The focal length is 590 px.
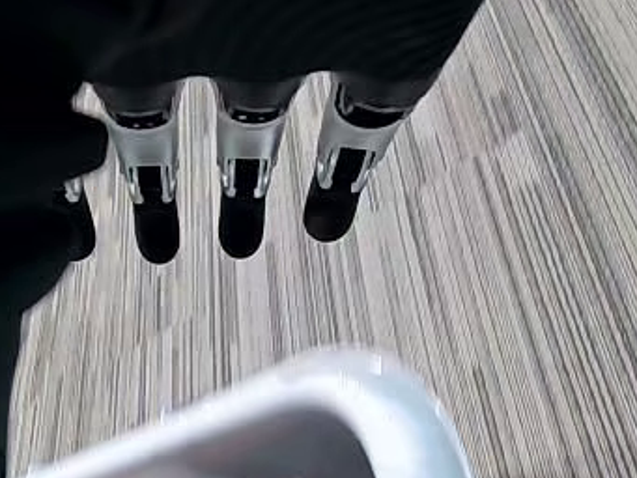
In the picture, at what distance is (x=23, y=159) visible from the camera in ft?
0.19

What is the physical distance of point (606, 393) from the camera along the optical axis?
1.966 feet

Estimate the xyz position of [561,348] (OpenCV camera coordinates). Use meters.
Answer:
(0.245, 0.115, 0.647)

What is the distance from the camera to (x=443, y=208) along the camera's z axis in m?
0.82

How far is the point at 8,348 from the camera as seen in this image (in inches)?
2.69

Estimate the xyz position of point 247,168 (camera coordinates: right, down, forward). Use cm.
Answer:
(-2.0, -1.9, 16.6)

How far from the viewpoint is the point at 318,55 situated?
0.290 feet

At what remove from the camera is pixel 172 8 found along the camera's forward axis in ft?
0.23

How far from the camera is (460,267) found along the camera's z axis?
764 millimetres

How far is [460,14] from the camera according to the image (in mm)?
90

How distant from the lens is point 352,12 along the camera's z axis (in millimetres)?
82

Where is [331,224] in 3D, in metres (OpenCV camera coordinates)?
(0.004, -0.004, 0.184)
